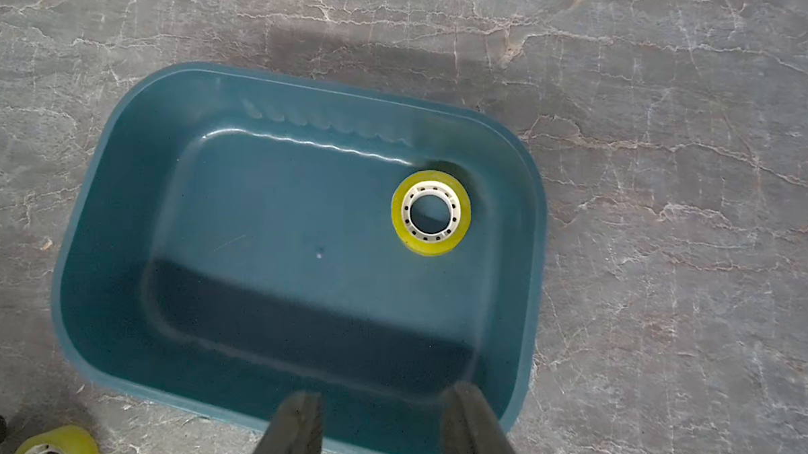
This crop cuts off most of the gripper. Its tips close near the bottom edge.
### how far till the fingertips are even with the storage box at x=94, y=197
Approximately 158 mm.

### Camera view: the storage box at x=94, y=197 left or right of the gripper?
Left, judging by the image.

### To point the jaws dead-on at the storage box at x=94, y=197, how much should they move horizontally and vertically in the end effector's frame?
It's 164 mm left and 38 mm down in the gripper's frame.

